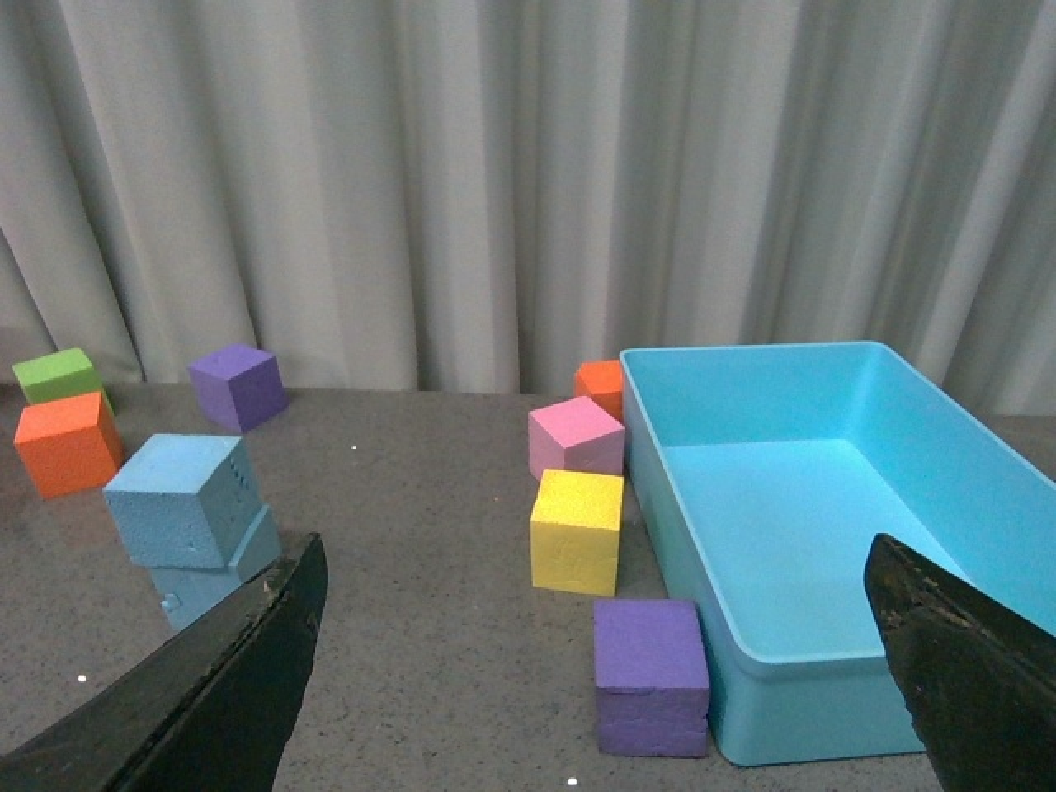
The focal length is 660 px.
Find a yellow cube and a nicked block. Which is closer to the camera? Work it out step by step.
Yellow cube: pixel (578, 510), depth ≈ 43.7 cm
Nicked block: pixel (650, 667), depth ≈ 33.7 cm
Comparison: 33.7 < 43.7
Closer: nicked block
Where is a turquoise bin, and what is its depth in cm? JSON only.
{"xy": [776, 454], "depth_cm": 59.9}
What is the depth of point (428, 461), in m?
0.598
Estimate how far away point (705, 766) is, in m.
0.352
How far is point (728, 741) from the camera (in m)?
0.342
